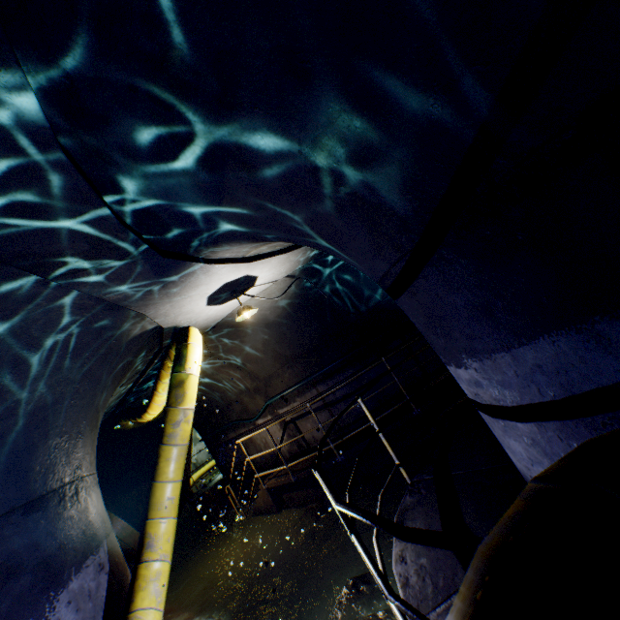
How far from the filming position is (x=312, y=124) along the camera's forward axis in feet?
5.98

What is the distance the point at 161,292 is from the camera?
4102 mm

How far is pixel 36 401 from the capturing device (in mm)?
3457

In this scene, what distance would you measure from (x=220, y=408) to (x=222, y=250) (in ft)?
26.3

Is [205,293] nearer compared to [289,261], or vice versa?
[205,293]

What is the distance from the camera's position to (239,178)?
2324mm

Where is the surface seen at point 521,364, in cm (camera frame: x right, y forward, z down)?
(134, 197, 35)

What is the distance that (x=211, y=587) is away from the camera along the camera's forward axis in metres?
6.29

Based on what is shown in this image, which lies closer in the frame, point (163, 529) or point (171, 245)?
point (171, 245)

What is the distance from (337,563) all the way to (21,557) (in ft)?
13.6

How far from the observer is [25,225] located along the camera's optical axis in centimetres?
214

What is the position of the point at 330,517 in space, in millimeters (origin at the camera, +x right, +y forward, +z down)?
(414, 6156, 4127)

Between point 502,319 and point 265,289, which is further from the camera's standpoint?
point 265,289

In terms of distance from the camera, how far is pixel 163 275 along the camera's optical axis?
3754mm

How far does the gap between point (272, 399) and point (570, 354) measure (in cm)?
771

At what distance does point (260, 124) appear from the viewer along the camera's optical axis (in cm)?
188

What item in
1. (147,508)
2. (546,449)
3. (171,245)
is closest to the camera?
(546,449)

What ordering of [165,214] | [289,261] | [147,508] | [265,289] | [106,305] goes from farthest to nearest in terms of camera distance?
[265,289] > [289,261] > [147,508] > [106,305] > [165,214]

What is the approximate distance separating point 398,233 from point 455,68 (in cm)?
92

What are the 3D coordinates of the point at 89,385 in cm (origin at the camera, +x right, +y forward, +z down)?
(-309, 435, 105)

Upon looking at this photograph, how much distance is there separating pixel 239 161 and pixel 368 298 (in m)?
6.18

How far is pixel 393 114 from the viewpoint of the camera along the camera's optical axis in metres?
1.67

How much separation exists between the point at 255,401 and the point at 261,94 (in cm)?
877
